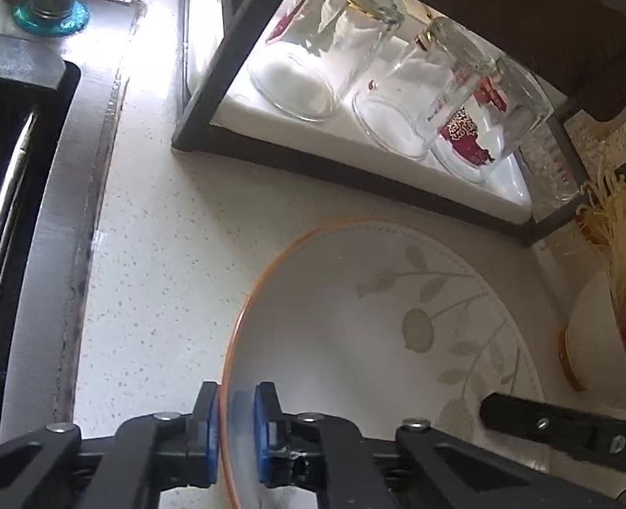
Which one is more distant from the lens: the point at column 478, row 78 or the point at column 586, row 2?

Looks like the point at column 478, row 78.

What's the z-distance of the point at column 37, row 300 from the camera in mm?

It's 156mm away.

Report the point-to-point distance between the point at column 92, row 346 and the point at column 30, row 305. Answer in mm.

Looks like 28mm.

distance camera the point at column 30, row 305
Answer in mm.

Roughly 154mm.

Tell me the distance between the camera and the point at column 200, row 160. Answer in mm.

I'd estimate 225mm.

